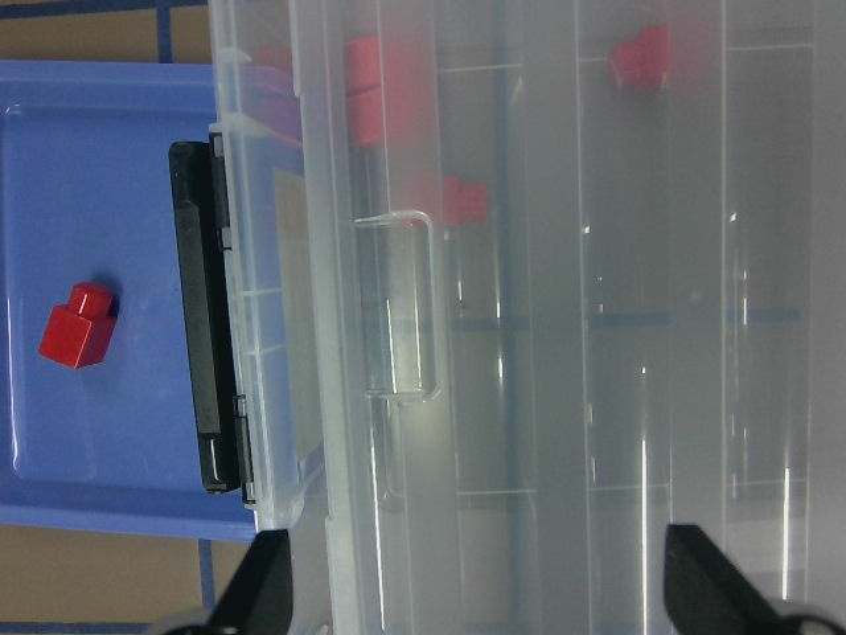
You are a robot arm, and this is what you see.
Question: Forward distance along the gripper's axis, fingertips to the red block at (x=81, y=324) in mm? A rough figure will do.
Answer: 270 mm along the approach axis.

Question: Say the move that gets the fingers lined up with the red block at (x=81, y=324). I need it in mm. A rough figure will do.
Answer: Shift 256 mm to the left and 24 mm up.

